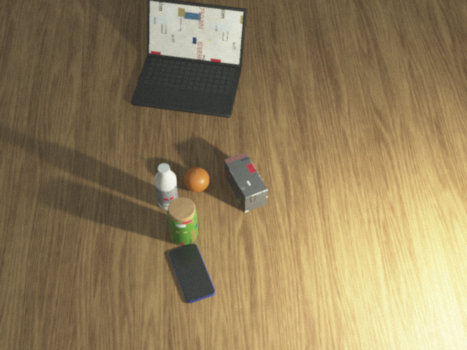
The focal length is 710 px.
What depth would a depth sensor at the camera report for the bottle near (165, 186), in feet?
5.9 feet
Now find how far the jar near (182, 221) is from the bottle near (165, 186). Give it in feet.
0.4 feet
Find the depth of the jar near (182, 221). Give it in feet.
5.7 feet
